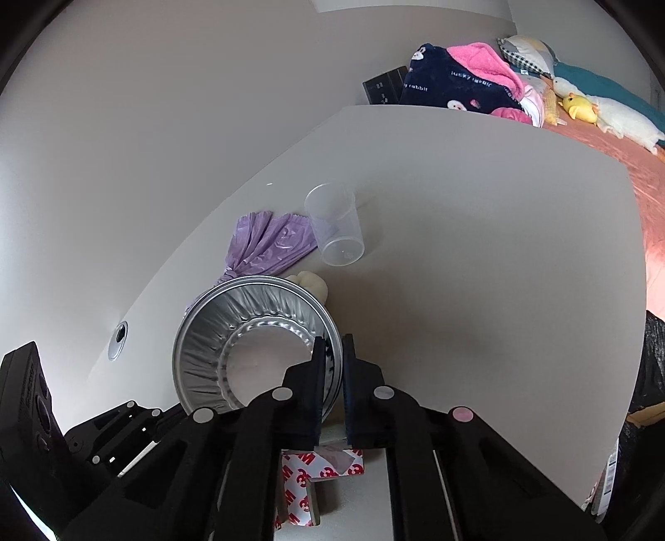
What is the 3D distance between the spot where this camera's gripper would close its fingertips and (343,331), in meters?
0.034

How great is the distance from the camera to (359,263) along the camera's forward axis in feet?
0.626

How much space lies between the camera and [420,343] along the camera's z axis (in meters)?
0.141

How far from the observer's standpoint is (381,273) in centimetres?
17.9

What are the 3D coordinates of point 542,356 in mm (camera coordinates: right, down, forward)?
(120, 43, 105)

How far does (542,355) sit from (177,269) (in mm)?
379

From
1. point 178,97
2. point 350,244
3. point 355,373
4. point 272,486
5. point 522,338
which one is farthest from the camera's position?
point 178,97

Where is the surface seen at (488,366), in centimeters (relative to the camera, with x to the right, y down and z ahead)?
(8.6, 4.7, 11.7)

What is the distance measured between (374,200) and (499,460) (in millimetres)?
219

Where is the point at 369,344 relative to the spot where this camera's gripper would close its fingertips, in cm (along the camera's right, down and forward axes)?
(2.1, 0.3, 2.2)

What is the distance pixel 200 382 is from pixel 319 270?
120mm

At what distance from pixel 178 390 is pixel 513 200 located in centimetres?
27.6

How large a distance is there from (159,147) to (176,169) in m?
0.043

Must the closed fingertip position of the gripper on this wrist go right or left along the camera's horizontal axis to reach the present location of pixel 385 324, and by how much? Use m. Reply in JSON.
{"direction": "right", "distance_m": 0.031}

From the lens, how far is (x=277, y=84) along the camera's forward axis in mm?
308

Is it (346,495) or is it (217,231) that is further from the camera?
(217,231)

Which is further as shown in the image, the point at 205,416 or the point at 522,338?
the point at 522,338

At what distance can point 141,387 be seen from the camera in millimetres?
199

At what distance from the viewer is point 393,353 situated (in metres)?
0.143

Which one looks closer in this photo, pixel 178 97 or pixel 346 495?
pixel 346 495

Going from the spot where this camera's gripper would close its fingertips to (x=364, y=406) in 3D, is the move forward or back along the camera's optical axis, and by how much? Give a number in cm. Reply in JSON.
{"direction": "back", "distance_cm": 5.4}

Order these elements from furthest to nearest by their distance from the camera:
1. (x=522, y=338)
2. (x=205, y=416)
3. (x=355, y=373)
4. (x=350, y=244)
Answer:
(x=350, y=244), (x=522, y=338), (x=355, y=373), (x=205, y=416)

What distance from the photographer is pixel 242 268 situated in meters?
0.212

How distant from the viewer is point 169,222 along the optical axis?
0.300 metres

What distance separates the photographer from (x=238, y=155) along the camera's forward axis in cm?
33.0

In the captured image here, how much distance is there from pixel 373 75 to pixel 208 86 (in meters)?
0.351

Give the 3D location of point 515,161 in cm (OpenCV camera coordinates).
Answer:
(18.9, -12.4, 19.4)
